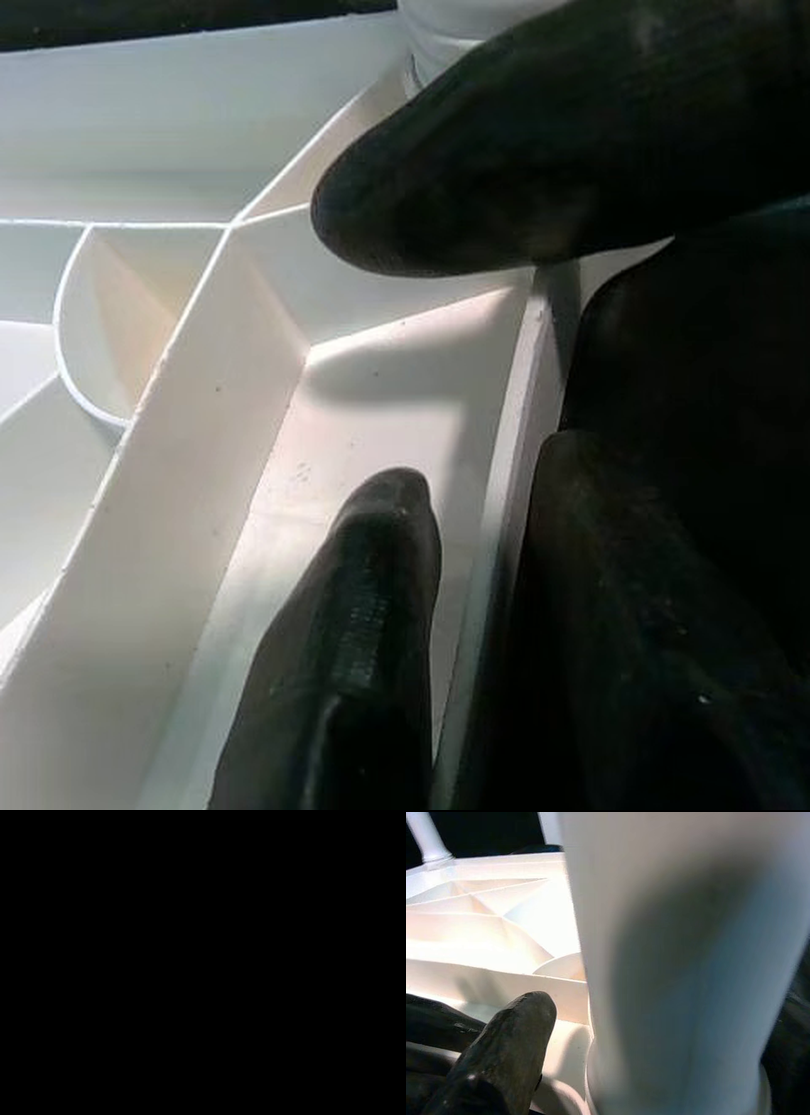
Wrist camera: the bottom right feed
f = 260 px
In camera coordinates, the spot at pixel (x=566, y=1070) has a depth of 11 centimetres.
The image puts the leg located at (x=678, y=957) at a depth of 5 centimetres.
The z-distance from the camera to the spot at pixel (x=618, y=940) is 5 centimetres.
